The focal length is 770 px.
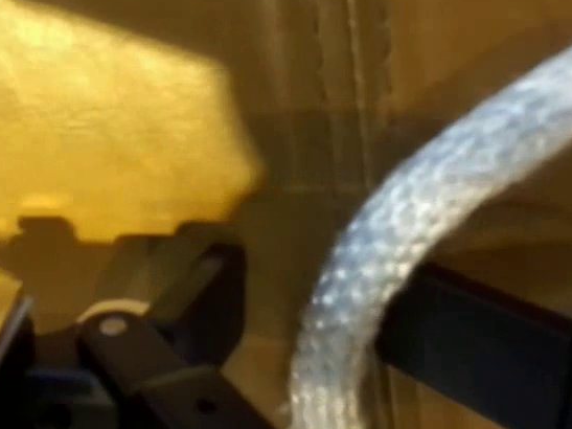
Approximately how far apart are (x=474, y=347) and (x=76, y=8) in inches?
3.48

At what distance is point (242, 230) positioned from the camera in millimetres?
148

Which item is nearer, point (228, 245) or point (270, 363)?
point (270, 363)

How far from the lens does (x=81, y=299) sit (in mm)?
152

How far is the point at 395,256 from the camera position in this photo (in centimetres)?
13.3

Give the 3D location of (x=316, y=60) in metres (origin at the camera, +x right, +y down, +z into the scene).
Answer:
(0.005, -0.027, 0.137)

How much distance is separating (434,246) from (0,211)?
0.08 metres

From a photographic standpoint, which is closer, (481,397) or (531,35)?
(481,397)

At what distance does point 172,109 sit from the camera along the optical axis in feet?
0.46

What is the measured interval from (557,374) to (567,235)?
0.133 ft

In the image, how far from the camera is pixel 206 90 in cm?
13.9

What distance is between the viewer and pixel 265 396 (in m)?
0.10

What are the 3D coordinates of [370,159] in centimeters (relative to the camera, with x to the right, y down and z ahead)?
(1.5, -1.0, 14.4)

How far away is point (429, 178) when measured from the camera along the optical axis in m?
0.13

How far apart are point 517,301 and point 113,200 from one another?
0.07 metres

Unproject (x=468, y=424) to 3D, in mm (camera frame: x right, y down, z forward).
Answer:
(26, 30, 116)

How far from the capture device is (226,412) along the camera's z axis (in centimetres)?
9.7

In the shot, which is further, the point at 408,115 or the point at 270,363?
the point at 408,115

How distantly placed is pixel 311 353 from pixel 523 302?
37mm

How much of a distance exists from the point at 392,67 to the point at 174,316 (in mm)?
57

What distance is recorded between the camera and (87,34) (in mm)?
135
